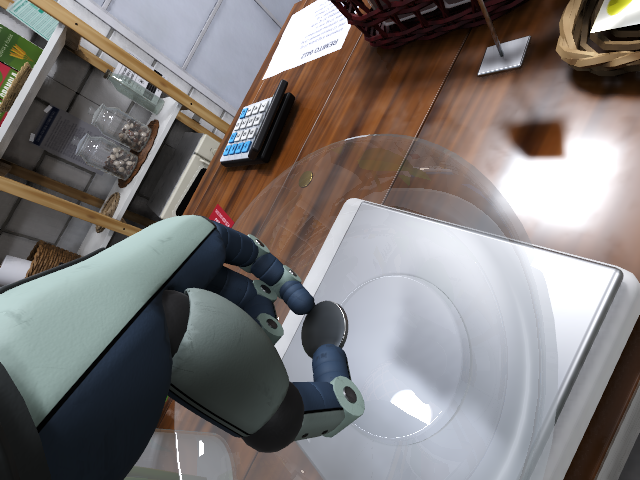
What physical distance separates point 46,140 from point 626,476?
7.743 ft

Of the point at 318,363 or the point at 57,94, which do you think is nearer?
the point at 318,363

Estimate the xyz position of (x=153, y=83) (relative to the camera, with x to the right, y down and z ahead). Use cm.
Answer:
(-65.5, -61.6, 130.2)

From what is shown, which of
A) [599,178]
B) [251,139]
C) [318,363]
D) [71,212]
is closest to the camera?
[318,363]

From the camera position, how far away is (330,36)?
500mm

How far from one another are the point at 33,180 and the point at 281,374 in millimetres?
1929

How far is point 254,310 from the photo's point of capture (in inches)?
5.27

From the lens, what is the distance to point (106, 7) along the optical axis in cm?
150.2

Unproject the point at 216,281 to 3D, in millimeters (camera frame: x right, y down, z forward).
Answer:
(-41, 17, 132)

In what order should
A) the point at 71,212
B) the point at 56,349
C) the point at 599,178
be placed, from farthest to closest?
1. the point at 71,212
2. the point at 599,178
3. the point at 56,349

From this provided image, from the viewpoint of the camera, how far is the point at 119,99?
1.628 m

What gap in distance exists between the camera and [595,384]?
13.4 cm

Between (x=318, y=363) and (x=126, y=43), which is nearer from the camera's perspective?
(x=318, y=363)

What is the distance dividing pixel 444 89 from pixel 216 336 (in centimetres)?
31.5

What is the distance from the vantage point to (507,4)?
11.08 inches

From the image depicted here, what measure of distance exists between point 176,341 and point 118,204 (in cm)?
161.5

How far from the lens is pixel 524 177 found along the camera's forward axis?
0.228 metres

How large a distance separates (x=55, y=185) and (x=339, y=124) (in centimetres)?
170.7

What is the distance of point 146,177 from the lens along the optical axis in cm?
179.4

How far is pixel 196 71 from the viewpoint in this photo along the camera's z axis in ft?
5.910

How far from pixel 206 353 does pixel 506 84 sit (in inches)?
11.79

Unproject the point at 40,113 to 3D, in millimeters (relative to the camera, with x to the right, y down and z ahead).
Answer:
(-1243, -563, 1471)

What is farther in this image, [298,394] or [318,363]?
[318,363]
